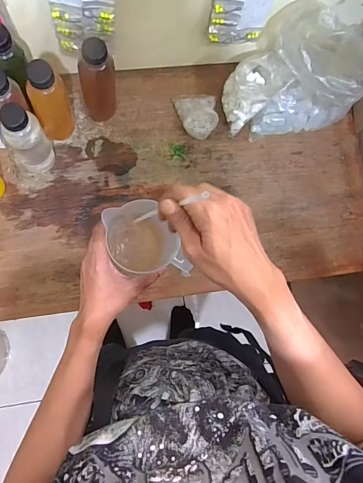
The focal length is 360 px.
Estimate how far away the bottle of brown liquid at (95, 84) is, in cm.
67.3
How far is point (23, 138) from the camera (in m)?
0.617
